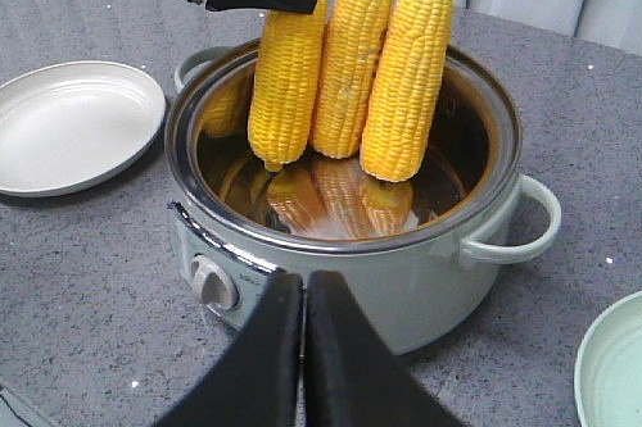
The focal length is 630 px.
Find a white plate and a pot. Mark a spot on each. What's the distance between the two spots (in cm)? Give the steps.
White plate: at (66, 126), depth ≈ 64.5 cm
Pot: at (416, 245), depth ≈ 34.9 cm
Difference across the image ≈ 31.5 cm
Depth difference = 64.5 - 34.9 = 29.6 cm
Distance = sqrt(difference across the image^2 + depth difference^2) = sqrt(31.5^2 + 29.6^2) = 43.2 cm
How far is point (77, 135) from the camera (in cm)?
63.4
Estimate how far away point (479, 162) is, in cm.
44.2
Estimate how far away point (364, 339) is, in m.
0.09
